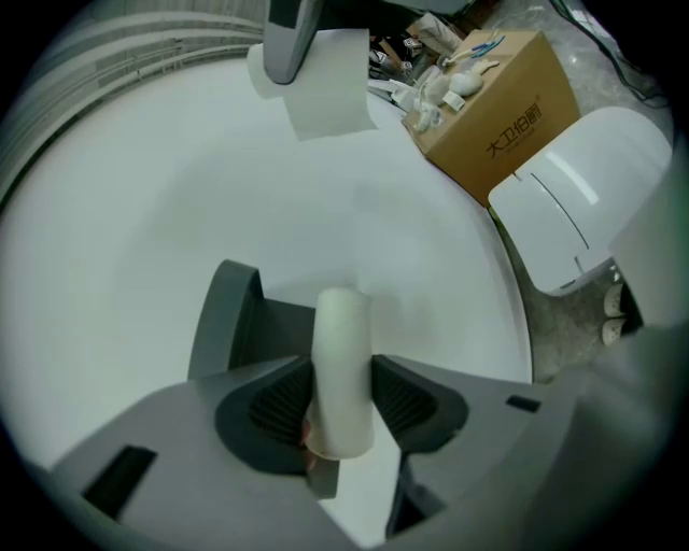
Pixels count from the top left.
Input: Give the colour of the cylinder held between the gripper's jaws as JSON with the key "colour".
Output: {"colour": "white"}
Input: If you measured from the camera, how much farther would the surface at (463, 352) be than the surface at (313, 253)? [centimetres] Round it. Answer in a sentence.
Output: The surface at (463, 352) sits 4 cm further back.
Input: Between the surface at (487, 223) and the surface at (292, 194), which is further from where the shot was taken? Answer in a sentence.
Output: The surface at (487, 223) lies farther out.
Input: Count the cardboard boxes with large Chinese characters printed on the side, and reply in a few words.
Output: Just one
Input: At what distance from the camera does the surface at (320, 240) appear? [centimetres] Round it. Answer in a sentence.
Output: Its depth is about 24 cm.
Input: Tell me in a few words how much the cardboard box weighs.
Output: Can't tell from the photo.
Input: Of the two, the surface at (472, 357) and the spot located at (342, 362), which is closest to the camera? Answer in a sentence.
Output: The spot located at (342, 362) is closest.
